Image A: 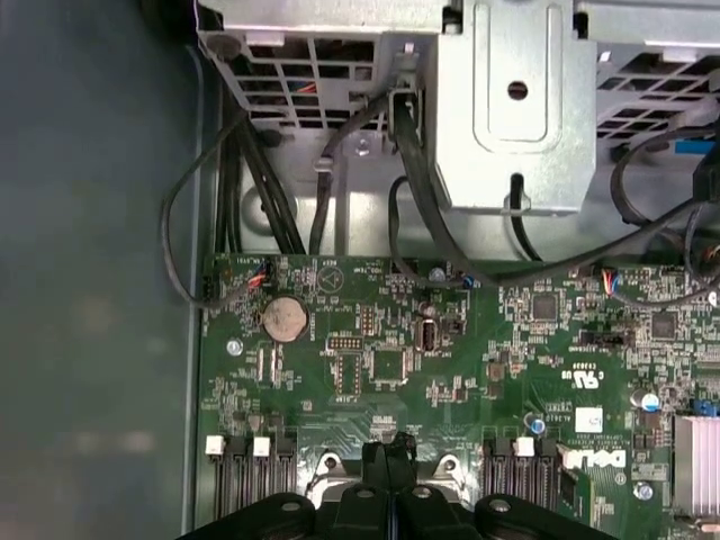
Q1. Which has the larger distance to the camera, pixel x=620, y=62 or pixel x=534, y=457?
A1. pixel x=534, y=457

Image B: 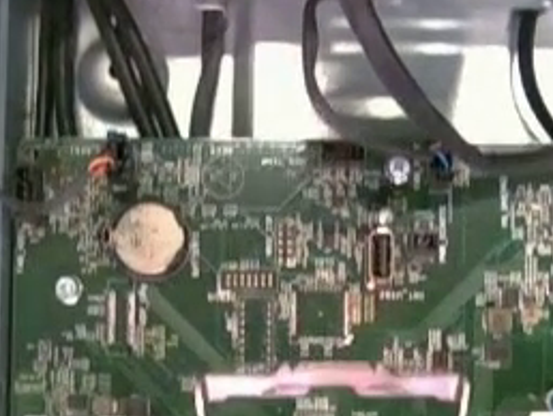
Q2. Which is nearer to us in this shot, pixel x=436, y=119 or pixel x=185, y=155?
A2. pixel x=436, y=119

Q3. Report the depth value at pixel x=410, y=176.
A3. 25 centimetres

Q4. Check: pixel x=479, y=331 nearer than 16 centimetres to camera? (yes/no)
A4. no

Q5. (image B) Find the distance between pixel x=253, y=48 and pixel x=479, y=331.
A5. 11 centimetres

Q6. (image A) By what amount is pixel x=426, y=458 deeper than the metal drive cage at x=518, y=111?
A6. 8 centimetres

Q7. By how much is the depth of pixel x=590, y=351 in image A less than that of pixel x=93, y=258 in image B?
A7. 4 centimetres

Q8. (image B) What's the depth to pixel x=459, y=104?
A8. 27 centimetres

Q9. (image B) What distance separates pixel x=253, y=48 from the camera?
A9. 28 centimetres

